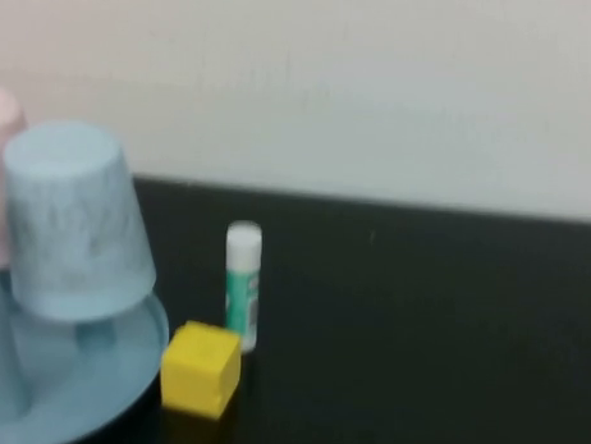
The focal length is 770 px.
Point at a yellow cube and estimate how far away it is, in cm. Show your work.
Position in the image: (202, 355)
Edges: (189, 413), (211, 326)
Size in the image = √((211 − 189)² + (413 − 326)²) = 90 px
True size ≈ 4.2 cm
Depth = focal length × true size ÷ size in the image = 770 × 4.2 ÷ 90 = 35.9 cm
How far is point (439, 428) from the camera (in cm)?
36.9
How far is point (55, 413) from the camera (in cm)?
35.1
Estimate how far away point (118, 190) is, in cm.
32.5
